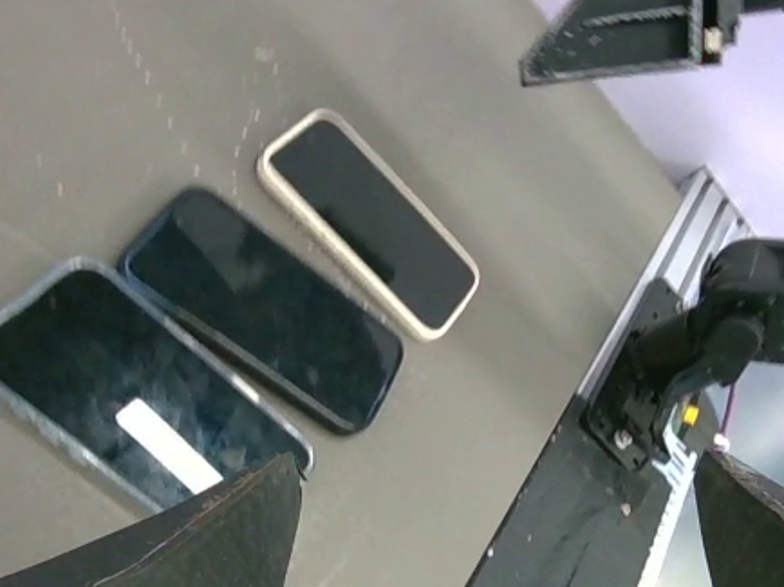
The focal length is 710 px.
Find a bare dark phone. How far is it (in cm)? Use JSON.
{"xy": [266, 307], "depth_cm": 37.7}
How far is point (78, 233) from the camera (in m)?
0.34
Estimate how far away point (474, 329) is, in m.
0.48
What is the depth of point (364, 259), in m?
0.44
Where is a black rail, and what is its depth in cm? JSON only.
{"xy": [571, 559], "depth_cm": 46.8}
